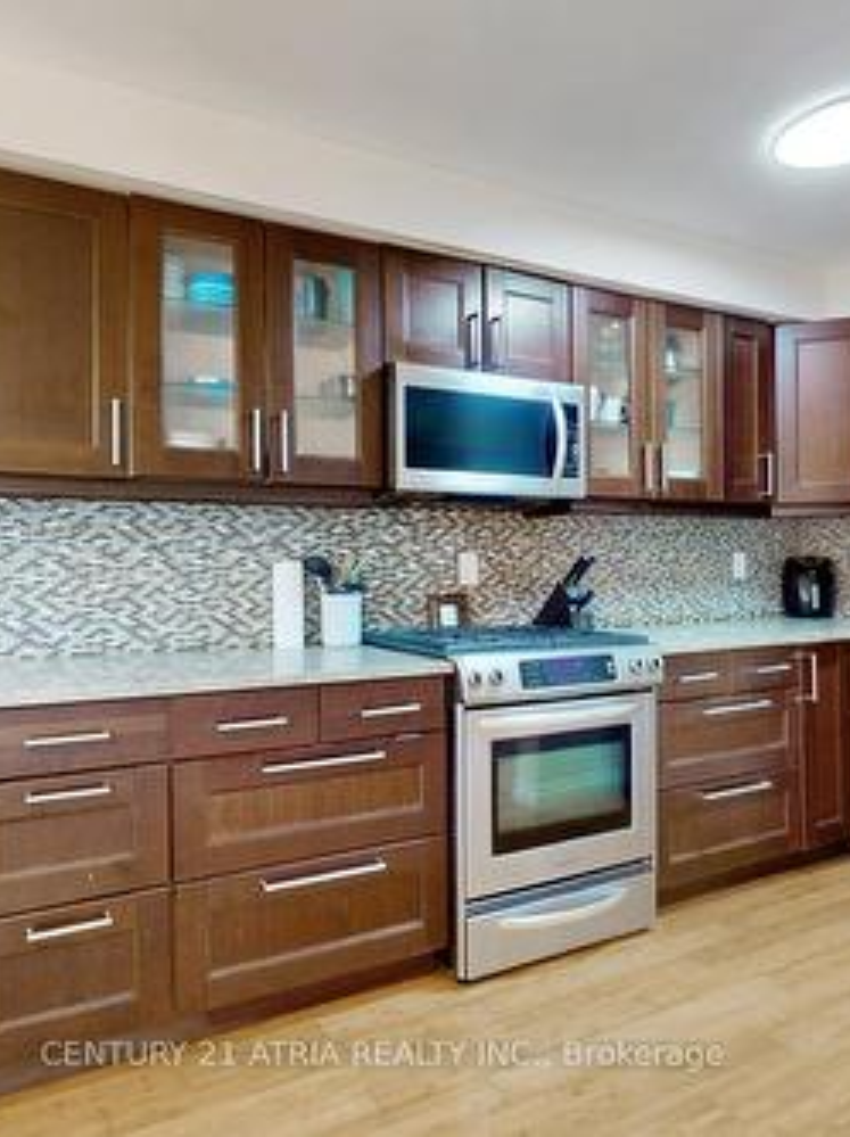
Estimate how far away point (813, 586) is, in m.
3.822
